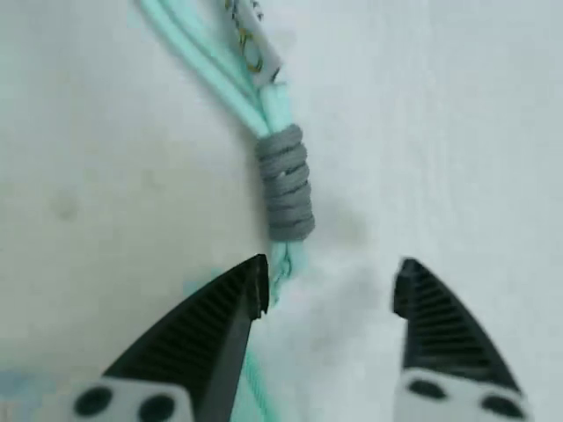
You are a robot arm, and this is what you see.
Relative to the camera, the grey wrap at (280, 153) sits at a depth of 0.14 m.
